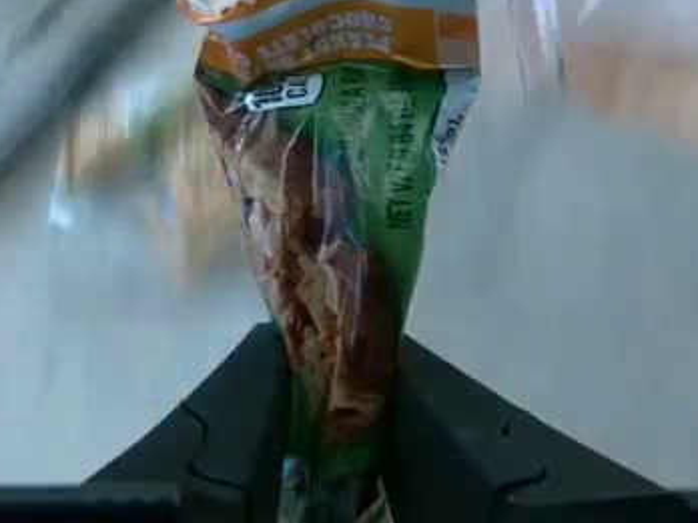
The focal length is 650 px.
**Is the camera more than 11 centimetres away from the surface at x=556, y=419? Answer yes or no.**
yes

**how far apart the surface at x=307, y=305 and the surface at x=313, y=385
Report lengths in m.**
0.011 metres

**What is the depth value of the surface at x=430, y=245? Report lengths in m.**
0.312 metres

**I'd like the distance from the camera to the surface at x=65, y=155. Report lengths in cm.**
37.2 centimetres

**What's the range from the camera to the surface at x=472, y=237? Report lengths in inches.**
12.3 inches

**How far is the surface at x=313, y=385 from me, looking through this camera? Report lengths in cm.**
8.7 centimetres

